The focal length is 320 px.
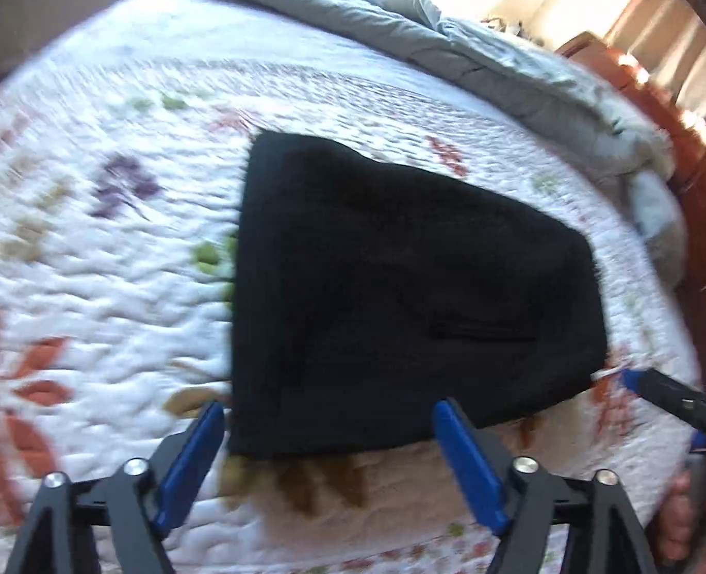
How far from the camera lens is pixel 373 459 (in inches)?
6.55

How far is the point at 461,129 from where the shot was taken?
0.49 metres

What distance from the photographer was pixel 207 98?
31.0 centimetres

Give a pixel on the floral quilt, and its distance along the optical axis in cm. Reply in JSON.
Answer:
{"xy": [72, 275], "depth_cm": 14.6}

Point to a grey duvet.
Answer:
(485, 53)

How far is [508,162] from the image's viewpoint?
1.572ft

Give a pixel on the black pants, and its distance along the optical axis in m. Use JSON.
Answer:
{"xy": [397, 306], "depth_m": 0.183}

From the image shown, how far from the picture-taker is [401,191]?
214 millimetres

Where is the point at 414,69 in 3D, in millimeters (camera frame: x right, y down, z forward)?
(168, -564, 666)

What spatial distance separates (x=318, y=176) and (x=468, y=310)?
13.1 cm

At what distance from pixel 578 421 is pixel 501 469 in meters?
0.27

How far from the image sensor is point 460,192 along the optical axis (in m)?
0.23

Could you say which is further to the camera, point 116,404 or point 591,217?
point 591,217

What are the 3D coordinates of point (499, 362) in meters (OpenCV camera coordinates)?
(0.097, 0.047, 0.188)

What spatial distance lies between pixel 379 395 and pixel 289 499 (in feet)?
0.25

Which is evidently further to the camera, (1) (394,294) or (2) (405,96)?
(2) (405,96)

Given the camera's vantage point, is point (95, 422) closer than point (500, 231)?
Yes

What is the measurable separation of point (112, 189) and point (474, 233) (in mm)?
282

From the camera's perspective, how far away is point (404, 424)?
149 millimetres

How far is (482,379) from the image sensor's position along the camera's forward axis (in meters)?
0.18
